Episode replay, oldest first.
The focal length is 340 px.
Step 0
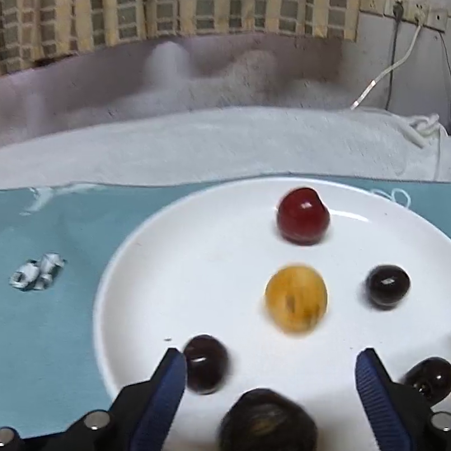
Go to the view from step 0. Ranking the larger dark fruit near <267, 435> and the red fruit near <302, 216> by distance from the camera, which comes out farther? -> The red fruit.
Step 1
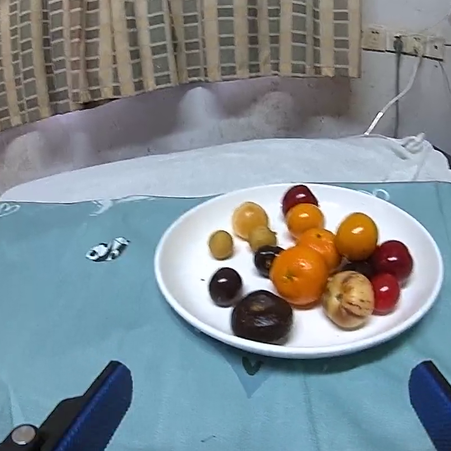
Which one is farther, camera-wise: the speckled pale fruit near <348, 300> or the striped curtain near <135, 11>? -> The striped curtain.
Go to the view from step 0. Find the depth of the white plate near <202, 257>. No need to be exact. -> 252 mm.
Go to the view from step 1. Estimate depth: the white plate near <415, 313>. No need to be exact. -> 228 mm.
